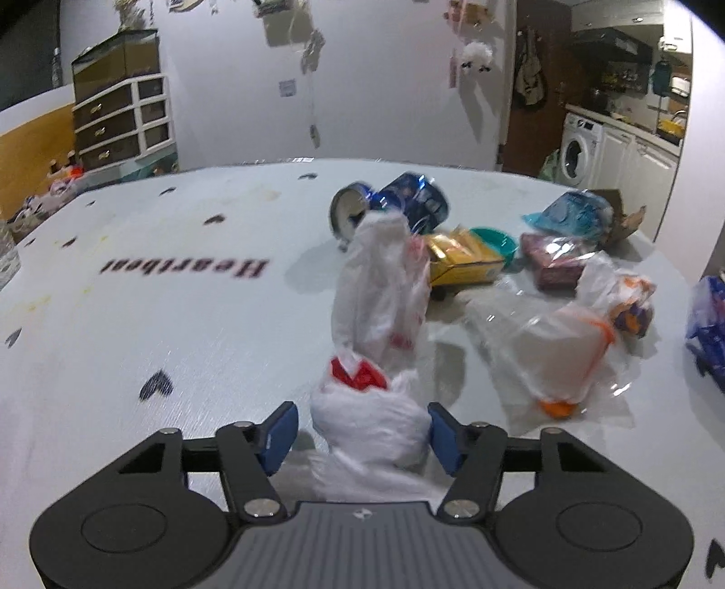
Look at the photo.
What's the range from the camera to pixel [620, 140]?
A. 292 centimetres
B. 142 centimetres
B
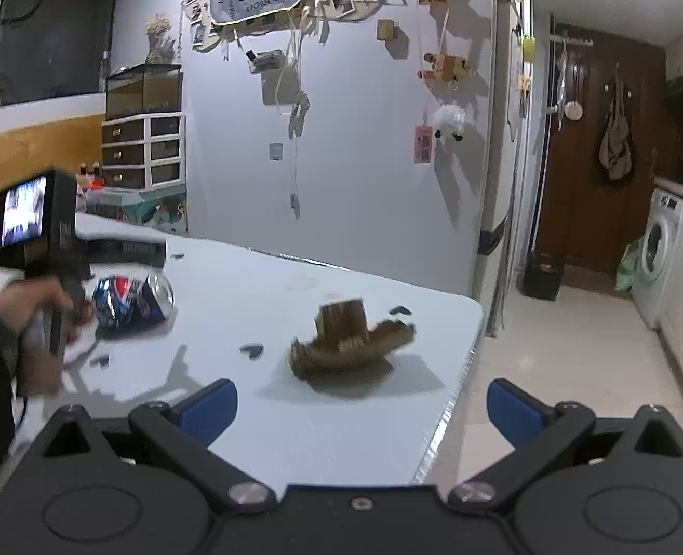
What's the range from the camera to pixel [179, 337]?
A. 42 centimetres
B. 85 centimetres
A
